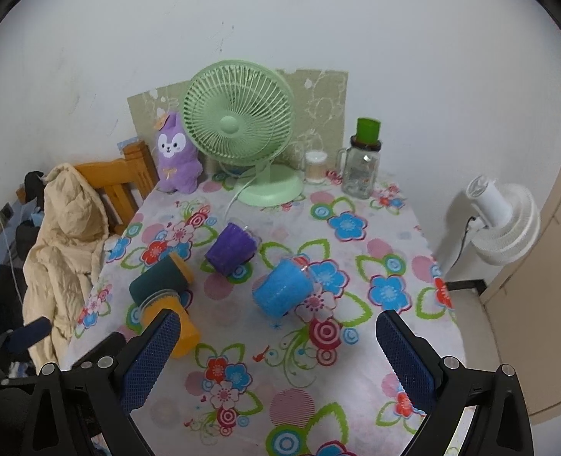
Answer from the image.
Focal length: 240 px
Between the spot at pixel (329, 265) and the spot at pixel (407, 93), the greater distance from the camera belongs to the spot at pixel (407, 93).
Of the two, the spot at pixel (261, 418) and the spot at pixel (98, 142), the one nearest the camera is the spot at pixel (261, 418).
The 3D distance between the spot at pixel (261, 418) and the spot at pixel (98, 142) comes to 0.87 m.
Measured in 3D, the distance from the spot at pixel (232, 146) to the spot at pixel (212, 355) is 0.35 m.
